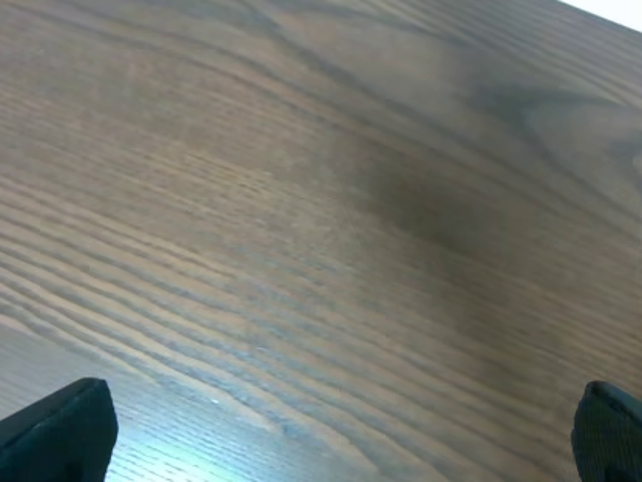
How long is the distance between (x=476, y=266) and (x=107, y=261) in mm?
232

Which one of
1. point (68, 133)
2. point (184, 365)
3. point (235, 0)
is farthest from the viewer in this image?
point (235, 0)

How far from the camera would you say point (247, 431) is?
11.70 inches

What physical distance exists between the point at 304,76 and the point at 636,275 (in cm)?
26.1

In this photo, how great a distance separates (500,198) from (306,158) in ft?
0.436

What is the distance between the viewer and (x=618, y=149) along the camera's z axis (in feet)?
1.124

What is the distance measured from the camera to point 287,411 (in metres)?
0.300

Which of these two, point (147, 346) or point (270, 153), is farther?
point (270, 153)

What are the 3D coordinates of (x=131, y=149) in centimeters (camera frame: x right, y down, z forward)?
(-12.3, -6.0, 32.9)

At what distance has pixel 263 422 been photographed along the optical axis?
29.8 centimetres

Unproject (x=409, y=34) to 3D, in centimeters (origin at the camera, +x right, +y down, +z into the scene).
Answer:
(6.4, -14.9, 35.5)

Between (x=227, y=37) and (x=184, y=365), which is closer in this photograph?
(x=184, y=365)

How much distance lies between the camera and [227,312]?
310mm

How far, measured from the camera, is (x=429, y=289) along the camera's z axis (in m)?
0.318

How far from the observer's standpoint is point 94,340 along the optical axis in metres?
0.304

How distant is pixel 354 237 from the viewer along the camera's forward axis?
0.323m

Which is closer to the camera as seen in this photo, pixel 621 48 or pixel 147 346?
pixel 147 346

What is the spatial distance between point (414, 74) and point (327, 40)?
66 millimetres

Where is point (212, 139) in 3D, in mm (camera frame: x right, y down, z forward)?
(-72, -67, 332)

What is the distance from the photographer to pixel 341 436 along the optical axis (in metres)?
0.298

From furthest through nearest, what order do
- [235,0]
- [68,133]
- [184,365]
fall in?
[235,0] > [68,133] > [184,365]

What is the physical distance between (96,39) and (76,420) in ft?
1.077

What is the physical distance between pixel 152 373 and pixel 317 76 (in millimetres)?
219
